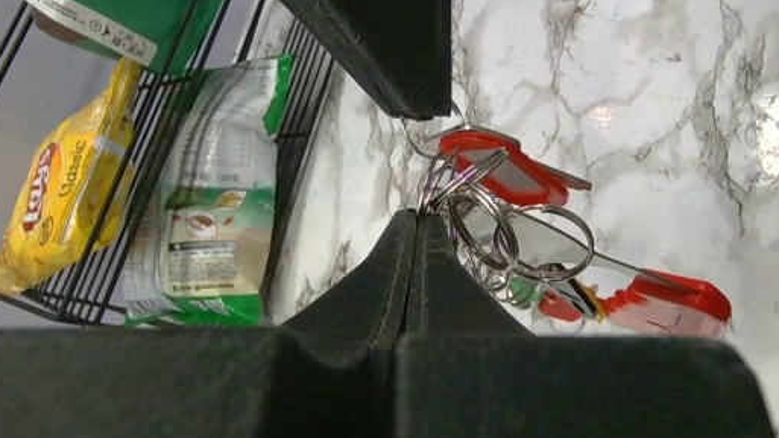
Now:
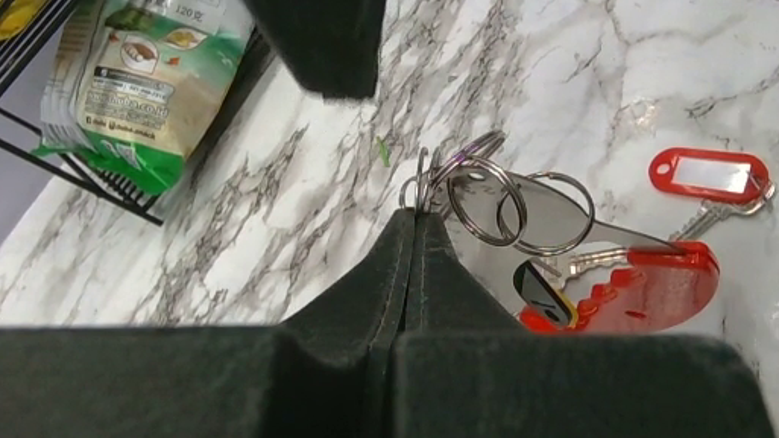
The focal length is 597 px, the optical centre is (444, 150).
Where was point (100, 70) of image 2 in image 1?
[174, 246]
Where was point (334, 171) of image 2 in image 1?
hidden
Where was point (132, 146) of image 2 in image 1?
[219, 299]
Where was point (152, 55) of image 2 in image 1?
[211, 221]
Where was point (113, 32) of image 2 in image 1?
[174, 213]
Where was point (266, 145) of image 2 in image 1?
[319, 263]
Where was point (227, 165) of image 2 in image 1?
[291, 289]
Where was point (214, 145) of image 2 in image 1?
[273, 276]
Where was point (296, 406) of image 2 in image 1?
on the gripper
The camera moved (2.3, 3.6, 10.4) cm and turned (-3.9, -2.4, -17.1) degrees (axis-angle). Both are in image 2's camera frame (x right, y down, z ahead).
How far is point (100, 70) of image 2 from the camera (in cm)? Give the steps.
Same point in image 1: (174, 246)
Lens distortion: small
Without the rotation = (174, 246) rotated by (3.9, 2.4, 17.1) degrees = (194, 126)
Parallax in x = 194 − 100 = 94 px
Pixels from centre = 194 − 444 = -250 px
Depth = (focal length × move right − pixels from centre × move ahead) / parallax = (597 × 2.3 − (-250) × 10.4) / 94 = (1373.1 − (-2600)) / 94 = 3973.1 / 94 = 42.3 cm
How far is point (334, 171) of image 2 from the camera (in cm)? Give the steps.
Same point in image 1: hidden, so can't triangulate
Estimated depth ≈ 38.2 cm
